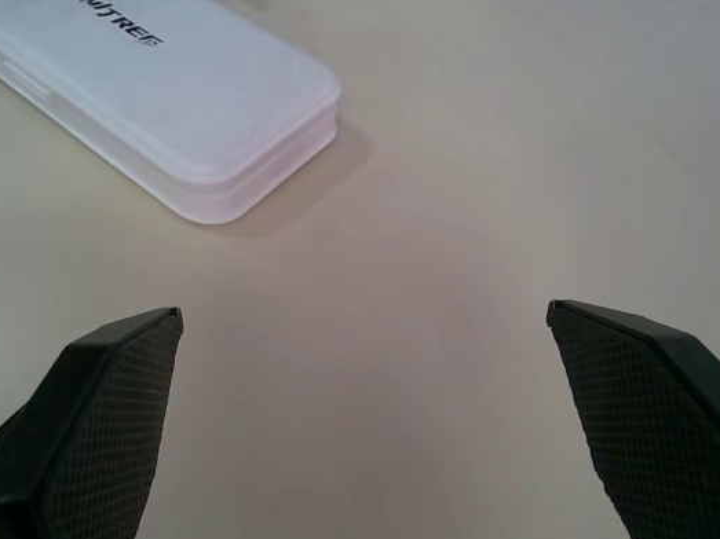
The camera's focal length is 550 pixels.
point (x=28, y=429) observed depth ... 6 cm
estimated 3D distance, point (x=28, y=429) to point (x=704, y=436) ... 8 cm
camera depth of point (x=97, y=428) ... 6 cm
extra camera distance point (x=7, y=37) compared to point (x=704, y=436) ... 11 cm
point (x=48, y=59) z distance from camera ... 17 cm
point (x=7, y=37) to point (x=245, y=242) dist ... 10 cm
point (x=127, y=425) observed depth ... 7 cm
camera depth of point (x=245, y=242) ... 18 cm
